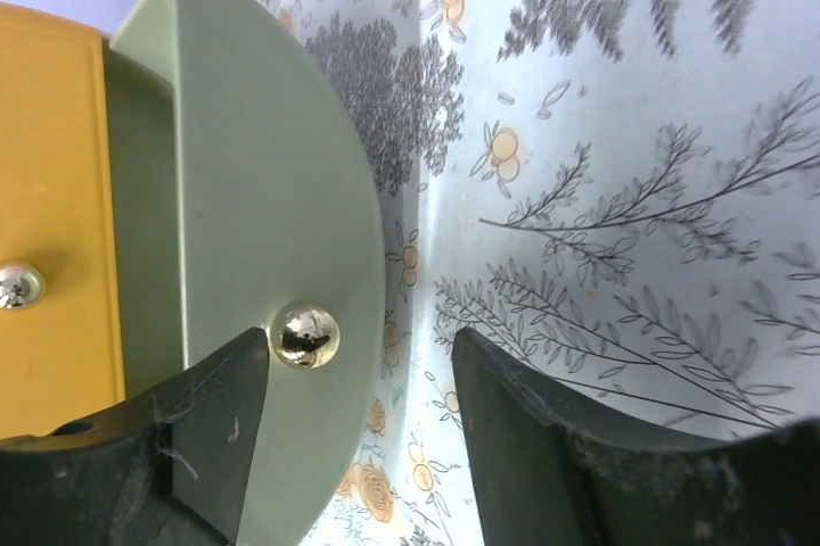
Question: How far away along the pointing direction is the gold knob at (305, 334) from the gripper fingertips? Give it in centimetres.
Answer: 0.6 centimetres

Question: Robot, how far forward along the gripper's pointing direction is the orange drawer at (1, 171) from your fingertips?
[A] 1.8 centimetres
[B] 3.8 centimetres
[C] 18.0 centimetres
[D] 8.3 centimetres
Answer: D

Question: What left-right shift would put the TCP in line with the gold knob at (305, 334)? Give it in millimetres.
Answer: left by 17 millimetres

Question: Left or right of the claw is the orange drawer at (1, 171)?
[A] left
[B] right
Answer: A

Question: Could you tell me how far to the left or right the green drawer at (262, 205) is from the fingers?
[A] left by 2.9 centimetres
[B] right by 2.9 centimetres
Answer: A

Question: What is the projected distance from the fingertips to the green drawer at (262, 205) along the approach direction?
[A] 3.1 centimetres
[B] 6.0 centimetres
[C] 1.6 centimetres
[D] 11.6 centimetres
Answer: A

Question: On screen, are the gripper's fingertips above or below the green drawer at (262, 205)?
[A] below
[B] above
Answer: A

